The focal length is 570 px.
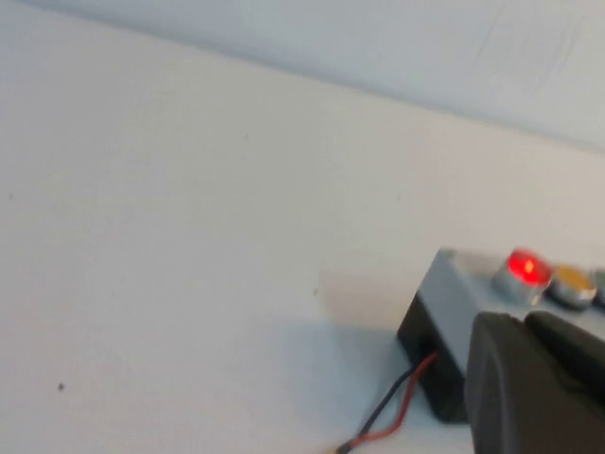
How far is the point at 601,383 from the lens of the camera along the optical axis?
86 millimetres

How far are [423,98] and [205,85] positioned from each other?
27.6cm

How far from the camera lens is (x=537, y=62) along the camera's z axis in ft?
2.33

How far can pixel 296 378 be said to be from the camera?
1.090ft

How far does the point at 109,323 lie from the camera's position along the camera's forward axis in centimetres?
32.4

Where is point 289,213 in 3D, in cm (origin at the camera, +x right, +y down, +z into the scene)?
(-0.6, -1.8, 48.3)

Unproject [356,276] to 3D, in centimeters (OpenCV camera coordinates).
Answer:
(4.6, 3.2, 43.8)

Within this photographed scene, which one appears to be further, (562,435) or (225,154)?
(225,154)

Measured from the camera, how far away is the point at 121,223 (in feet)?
1.33

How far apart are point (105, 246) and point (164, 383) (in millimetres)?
120

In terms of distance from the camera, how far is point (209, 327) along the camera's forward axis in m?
0.34

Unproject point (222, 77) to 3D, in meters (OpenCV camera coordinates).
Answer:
(-0.086, -0.185, 0.674)

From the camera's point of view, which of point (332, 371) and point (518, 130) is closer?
point (332, 371)

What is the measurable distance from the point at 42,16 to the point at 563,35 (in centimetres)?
60.9

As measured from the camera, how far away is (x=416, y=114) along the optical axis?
2.537 ft

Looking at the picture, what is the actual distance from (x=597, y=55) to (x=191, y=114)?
50.8 cm

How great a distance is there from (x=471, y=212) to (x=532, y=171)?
0.19 meters

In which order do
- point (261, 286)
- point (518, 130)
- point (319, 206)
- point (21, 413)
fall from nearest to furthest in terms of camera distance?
1. point (21, 413)
2. point (261, 286)
3. point (319, 206)
4. point (518, 130)

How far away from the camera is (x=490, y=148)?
0.74 m

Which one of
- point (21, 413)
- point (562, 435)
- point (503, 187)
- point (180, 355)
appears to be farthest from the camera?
point (503, 187)

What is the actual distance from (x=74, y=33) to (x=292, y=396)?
0.51 metres

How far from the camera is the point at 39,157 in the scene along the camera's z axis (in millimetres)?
441

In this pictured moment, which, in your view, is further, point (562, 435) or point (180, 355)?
point (180, 355)
